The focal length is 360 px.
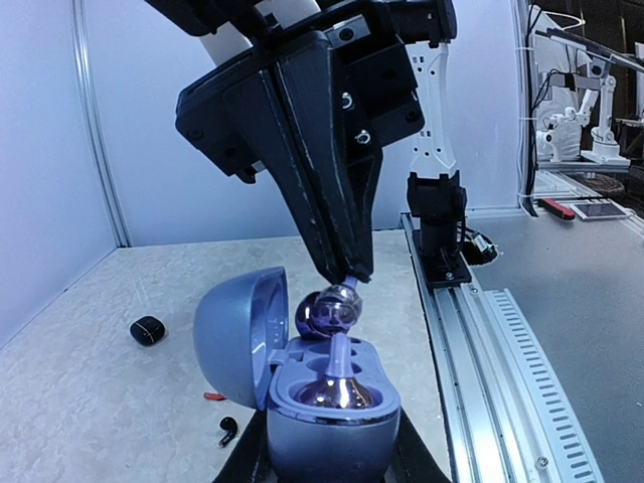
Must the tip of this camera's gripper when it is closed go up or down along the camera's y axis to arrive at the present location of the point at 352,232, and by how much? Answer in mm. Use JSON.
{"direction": "up", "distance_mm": 53}

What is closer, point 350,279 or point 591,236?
point 350,279

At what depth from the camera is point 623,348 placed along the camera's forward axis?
30.3cm

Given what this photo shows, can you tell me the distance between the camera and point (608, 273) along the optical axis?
444mm

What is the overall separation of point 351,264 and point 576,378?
1.142 ft

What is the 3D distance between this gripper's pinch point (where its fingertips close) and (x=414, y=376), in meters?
0.288

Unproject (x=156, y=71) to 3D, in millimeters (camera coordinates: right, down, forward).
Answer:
(-385, -393, 696)

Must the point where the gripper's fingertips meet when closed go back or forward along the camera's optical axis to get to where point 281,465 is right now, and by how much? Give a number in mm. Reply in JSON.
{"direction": "back", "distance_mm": 34}

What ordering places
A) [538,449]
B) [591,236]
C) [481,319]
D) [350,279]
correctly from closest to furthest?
[350,279]
[538,449]
[481,319]
[591,236]

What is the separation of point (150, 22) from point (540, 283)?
3.075 ft

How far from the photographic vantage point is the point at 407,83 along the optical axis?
0.465 feet

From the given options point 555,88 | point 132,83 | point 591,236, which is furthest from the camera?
point 132,83

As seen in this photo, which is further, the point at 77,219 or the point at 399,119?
the point at 77,219

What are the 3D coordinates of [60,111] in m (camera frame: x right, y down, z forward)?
(-0.619, -0.309, 0.640)

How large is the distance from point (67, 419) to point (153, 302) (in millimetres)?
265

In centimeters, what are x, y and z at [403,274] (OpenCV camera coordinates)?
(12.6, 5.1, 55.0)

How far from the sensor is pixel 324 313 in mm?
97

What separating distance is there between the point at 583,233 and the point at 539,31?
419mm

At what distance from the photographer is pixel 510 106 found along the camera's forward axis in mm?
653

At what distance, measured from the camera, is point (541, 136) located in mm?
988

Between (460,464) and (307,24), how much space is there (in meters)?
0.321

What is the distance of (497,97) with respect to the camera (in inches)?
25.57

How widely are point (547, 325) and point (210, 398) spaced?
16.08 inches

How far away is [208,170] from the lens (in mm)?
795

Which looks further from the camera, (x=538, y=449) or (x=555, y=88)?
(x=555, y=88)

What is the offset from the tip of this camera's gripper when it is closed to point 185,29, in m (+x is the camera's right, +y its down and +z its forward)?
(-0.046, -0.119, 0.000)

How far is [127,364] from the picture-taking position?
1.331 feet
